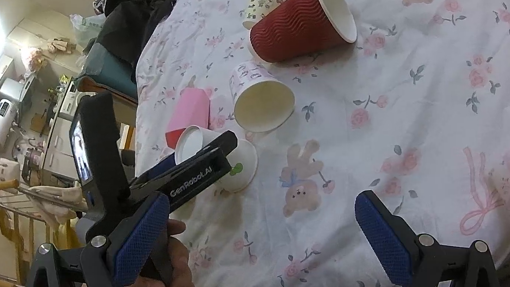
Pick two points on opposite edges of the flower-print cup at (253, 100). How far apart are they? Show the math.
Real span ≈ 6.4 cm
Edges: (236, 121), (274, 77)
Apparent span = √((274 - 236)² + (121 - 77)²) = 58 px
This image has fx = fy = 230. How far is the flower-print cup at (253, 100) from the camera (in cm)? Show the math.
Distance = focal length · real span / apparent span = 230 · 6.4 / 58 = 25.4 cm
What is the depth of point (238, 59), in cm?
37.4
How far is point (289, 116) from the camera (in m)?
0.270
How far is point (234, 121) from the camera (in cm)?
32.8
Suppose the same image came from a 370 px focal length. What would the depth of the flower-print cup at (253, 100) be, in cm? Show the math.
Distance = focal length · real span / apparent span = 370 · 6.4 / 58 = 40.8 cm
